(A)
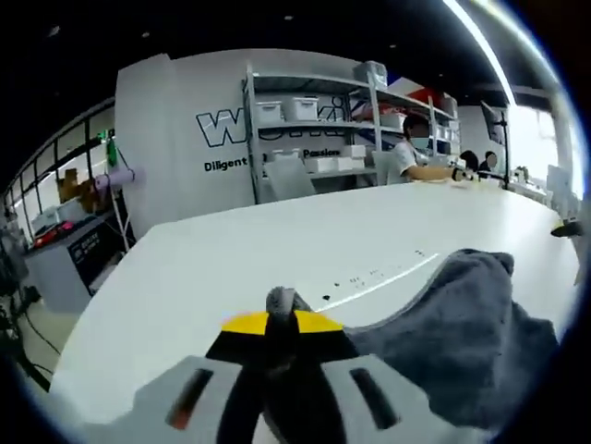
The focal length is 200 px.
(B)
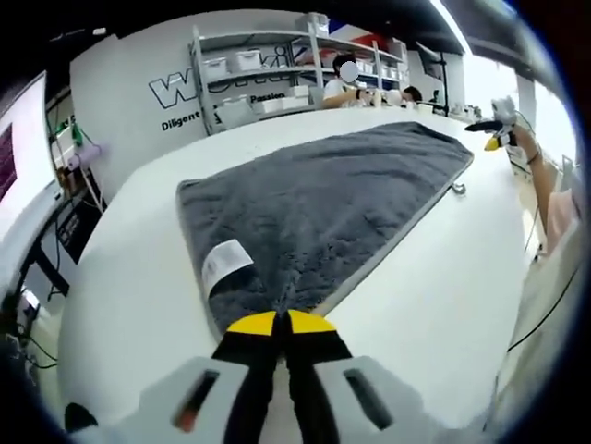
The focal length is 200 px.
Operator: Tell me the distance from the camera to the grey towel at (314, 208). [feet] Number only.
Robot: 0.7
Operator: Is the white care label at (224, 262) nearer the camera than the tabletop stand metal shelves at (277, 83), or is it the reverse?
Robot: white care label
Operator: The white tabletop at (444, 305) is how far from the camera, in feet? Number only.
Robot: 0.3
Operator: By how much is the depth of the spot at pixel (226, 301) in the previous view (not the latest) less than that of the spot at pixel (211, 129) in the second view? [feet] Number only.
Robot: 5.9
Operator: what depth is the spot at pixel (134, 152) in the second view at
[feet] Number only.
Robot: 5.5
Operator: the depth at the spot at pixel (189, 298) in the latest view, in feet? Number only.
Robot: 0.5
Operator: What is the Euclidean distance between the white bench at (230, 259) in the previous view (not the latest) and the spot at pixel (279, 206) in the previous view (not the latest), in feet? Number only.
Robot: 1.3
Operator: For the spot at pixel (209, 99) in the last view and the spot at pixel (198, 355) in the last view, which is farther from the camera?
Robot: spot at pixel (209, 99) in the last view
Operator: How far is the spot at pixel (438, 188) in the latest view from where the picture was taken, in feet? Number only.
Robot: 0.7
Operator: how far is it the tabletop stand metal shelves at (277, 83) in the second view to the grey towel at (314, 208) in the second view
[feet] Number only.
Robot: 9.3
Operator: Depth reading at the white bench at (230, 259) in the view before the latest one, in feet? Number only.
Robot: 1.4
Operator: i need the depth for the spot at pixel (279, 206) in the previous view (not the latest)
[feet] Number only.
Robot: 2.6
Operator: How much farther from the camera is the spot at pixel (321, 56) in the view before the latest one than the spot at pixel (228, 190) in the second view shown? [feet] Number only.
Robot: 5.9
